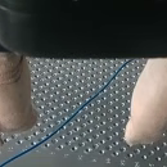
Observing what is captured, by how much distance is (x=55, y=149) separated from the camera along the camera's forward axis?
1.812 ft

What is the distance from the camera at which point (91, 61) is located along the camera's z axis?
735 millimetres

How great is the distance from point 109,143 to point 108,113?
6.5 centimetres

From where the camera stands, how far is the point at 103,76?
703mm

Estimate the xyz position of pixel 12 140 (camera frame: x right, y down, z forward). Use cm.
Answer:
(-10.3, 8.3, 55.6)

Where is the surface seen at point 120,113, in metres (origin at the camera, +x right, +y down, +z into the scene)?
(0.059, 0.048, 0.628)

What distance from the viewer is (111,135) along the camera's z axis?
1.926ft

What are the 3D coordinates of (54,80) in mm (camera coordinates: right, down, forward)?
(-51, -6, 680)

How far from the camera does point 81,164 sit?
53.6 cm

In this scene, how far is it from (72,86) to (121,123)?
11.4cm

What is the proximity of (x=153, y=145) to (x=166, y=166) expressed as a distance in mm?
39

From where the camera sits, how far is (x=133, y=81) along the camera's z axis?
70.0 cm

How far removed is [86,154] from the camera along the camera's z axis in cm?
55.1

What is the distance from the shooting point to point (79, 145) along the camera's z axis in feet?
1.847

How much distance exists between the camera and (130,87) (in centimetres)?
68.3
